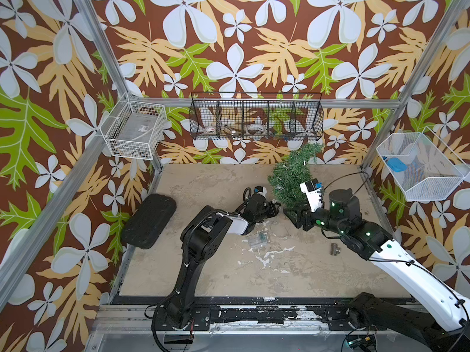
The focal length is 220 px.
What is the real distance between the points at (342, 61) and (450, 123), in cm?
43.4
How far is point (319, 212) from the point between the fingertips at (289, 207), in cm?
12.2
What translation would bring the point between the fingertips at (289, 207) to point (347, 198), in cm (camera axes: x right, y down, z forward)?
11.2, -4.0, -18.8
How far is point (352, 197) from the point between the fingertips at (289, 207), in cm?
22.9
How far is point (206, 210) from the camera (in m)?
0.620
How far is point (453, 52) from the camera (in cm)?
72.8
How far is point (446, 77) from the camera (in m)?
0.754
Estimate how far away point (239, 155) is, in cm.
121.6
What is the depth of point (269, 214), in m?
0.923
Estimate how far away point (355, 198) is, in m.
0.528
